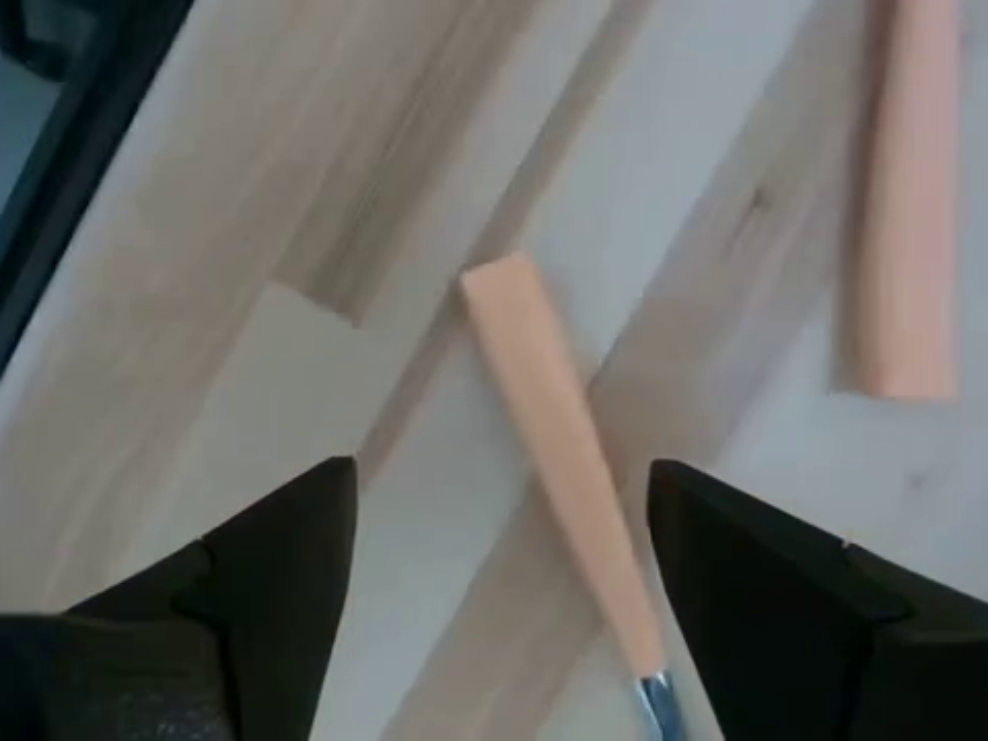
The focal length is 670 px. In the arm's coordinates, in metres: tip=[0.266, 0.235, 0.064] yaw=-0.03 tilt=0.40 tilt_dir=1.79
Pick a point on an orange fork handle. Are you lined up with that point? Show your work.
Orange fork handle: at (554, 453)
Going straight down, the gripper lands at: (508, 452)
Offset right in the picture ≈ 0.012 m
Offset up in the picture ≈ 0.000 m
Picture right, in the arm's axes = (cos(yaw), sin(yaw)) = (cos(-0.03), sin(-0.03)) = (1.000, -0.030)
Picture up, in the arm's axes = (-sin(yaw), cos(yaw)) = (0.030, 1.000)
Move = offset right × picture right + offset up × picture up = 0.012 × (1.000, -0.030) + 0.000 × (0.030, 1.000) = (0.012, 0.000) m
Target = tip + move = (0.266, 0.235) + (0.012, 0.000) = (0.278, 0.235) m
Distance to move = √(0.012² + 0.000²) = 0.012 m
Lined up (within 0.02 m)? 0.012 < 0.02, so yes
